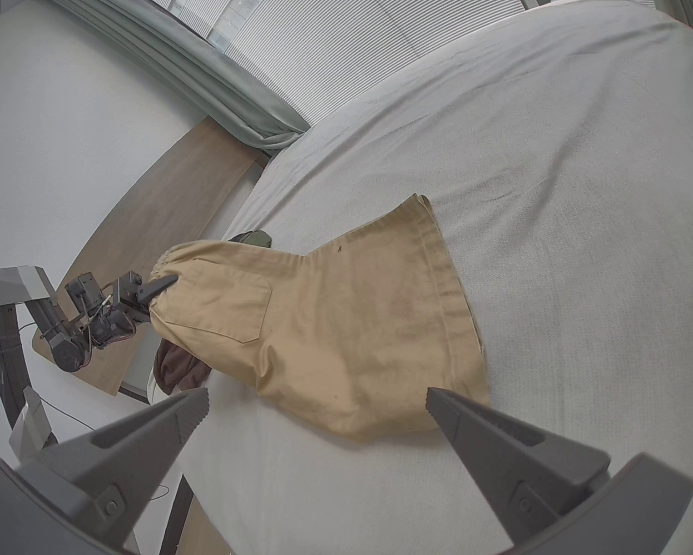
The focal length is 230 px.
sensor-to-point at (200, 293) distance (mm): 293
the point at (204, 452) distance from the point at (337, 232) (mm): 431
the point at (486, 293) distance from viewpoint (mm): 188
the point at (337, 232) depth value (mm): 386
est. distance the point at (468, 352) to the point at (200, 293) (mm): 327
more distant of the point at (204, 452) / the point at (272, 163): point at (272, 163)
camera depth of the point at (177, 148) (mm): 907
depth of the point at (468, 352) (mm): 167
